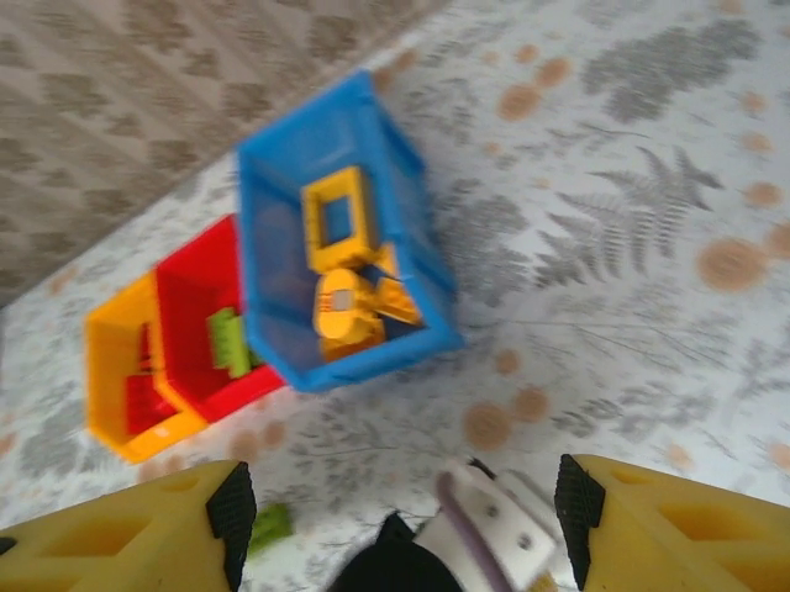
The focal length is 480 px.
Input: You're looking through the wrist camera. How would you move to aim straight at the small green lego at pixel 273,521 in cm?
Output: 11.4 centimeters to the left / 30.2 centimeters down
